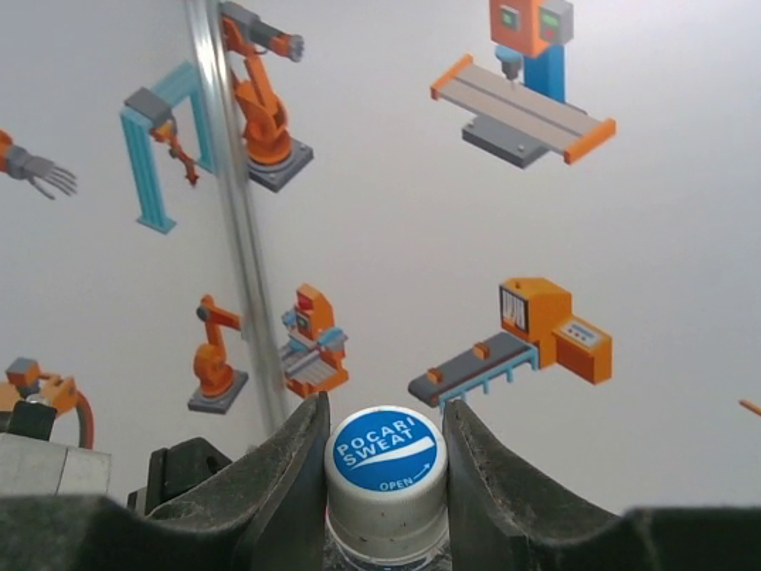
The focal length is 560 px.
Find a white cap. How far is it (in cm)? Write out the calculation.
Position in the image: (384, 459)
Endpoints: (386, 405), (386, 561)
Size in the image = 561 - 405 = 156 px
Real size ≈ 3.6 cm
Depth = focal length × real size / size in the image = 560 × 3.6 / 156 = 12.9 cm
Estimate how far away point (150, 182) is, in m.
0.73
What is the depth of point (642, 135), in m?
0.59
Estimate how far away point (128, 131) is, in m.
0.69
